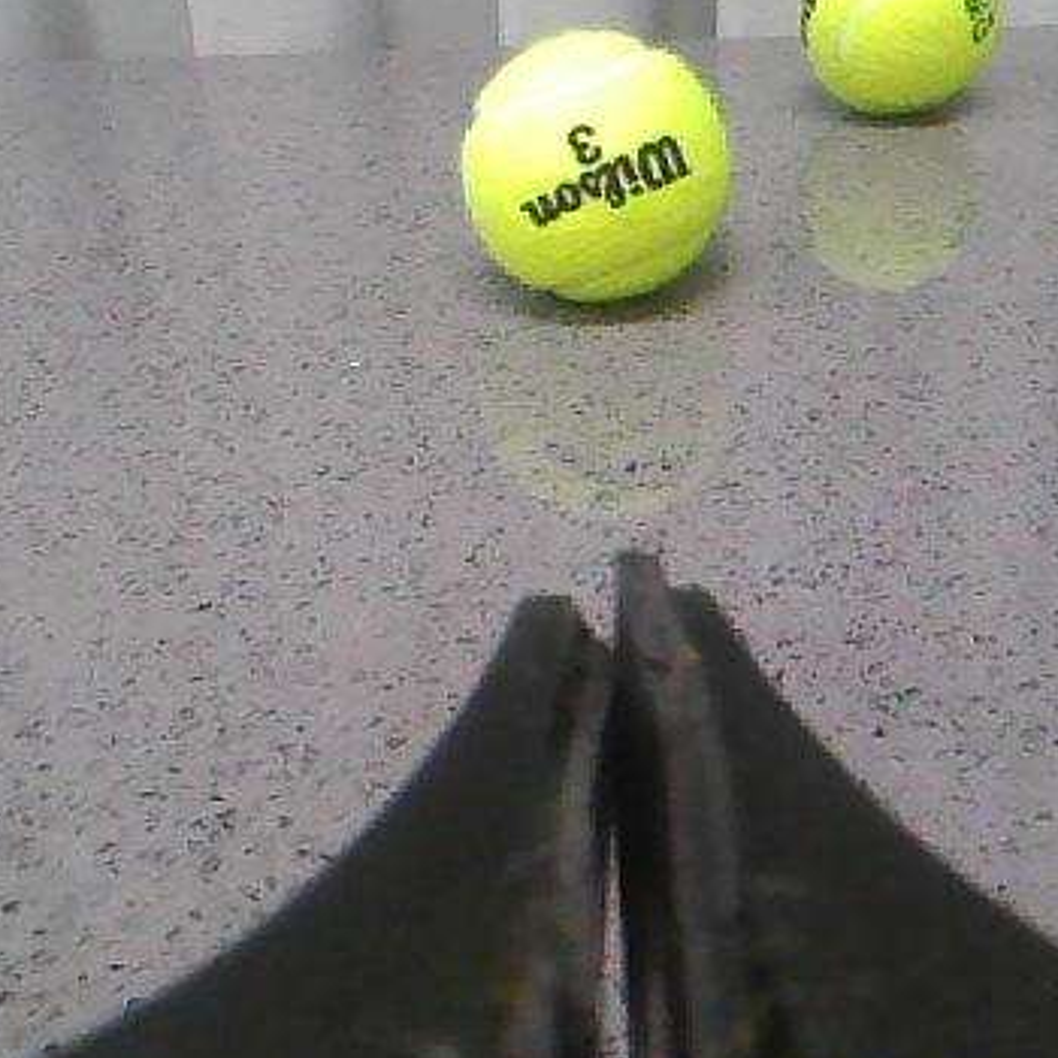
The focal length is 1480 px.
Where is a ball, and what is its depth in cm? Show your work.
Pixel: (593, 146)
Opposite edges: (597, 31), (597, 300)
Span in pixels = 300 − 31 = 269 px
Physical span ≈ 6.8 cm
Distance = focal length × physical span / span in pixels = 1480 × 6.8 / 269 = 37.4 cm
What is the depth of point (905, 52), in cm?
50.1
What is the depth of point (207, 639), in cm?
26.6
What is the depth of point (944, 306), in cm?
37.9
